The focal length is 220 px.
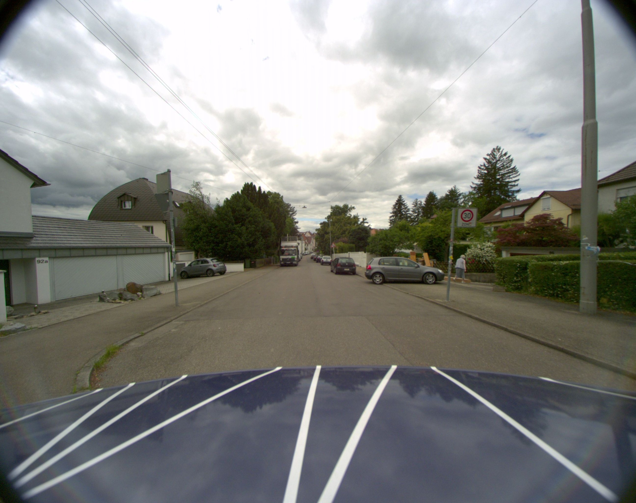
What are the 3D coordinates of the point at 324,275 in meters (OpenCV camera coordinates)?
(0.42, 1.67, 17.55)

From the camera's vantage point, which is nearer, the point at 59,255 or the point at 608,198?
the point at 59,255

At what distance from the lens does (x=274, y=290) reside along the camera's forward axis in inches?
425

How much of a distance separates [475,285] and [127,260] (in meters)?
21.3

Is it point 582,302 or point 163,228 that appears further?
point 163,228

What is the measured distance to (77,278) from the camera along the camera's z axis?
11.6m

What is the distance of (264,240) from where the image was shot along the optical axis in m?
24.8

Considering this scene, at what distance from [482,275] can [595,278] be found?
386 inches

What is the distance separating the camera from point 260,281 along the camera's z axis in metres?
14.3

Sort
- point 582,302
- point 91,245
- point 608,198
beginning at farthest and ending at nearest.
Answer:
point 608,198 → point 91,245 → point 582,302

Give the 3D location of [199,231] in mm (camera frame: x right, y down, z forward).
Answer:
(-12594, -2346, 23476)

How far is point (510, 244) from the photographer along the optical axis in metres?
16.3

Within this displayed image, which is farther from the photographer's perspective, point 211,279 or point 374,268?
point 211,279

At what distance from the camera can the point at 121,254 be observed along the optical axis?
13.5 meters

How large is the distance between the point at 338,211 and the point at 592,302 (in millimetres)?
56593

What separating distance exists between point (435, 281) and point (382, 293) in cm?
387

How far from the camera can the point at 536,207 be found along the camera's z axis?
31.8m

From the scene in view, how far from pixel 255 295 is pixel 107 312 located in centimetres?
454

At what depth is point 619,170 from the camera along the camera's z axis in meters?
19.8

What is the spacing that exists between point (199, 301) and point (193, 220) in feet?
62.3

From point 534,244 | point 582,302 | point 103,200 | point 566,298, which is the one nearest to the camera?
point 582,302

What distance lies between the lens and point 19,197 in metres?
10.2

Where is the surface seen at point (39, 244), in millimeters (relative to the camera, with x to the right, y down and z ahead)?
(-13067, -414, 10421)
